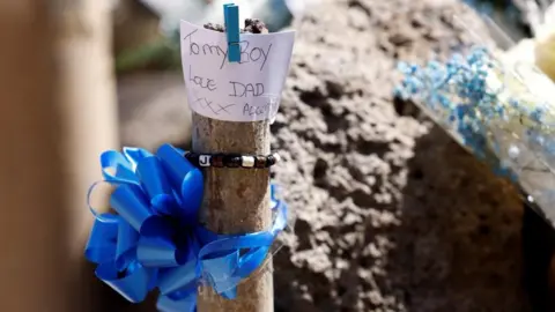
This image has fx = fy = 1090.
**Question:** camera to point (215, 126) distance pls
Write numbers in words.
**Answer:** Twenty-nine inches

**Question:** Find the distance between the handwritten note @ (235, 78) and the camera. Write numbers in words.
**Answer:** Twenty-eight inches

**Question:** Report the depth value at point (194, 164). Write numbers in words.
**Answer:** Twenty-nine inches

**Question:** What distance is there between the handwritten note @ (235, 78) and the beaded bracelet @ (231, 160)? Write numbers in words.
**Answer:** Two inches

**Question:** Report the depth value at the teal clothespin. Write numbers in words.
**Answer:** Twenty-seven inches

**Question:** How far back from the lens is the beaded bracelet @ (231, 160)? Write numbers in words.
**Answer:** Twenty-eight inches

